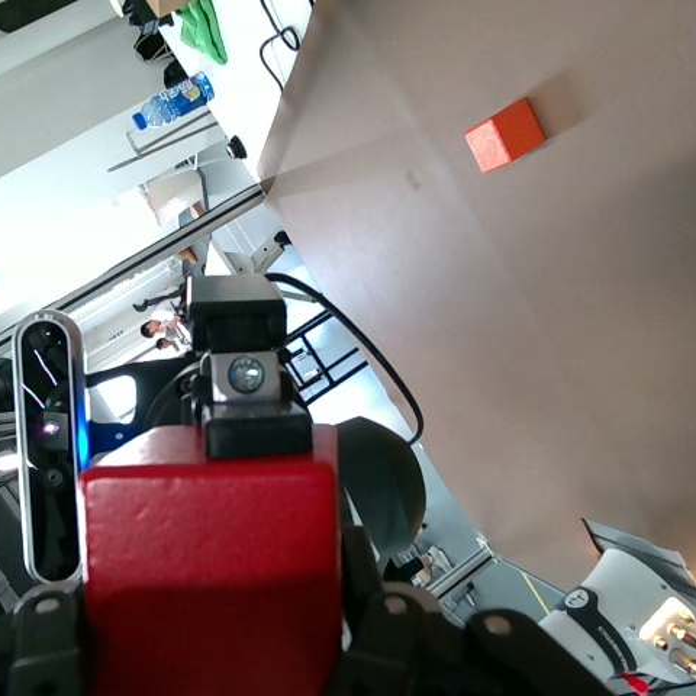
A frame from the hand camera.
[request] teleop here, will the red block at (509,134) fit between the pads at 3.9 inches open? Return a boolean.
[reply] True
[request] I want to know how far the red block at (509,134) is from the camera. Measure in inches. Digits only.
[reply] 22.9
[request] The red block at (509,134): how long (inches)? Digits only.
[reply] 2.8
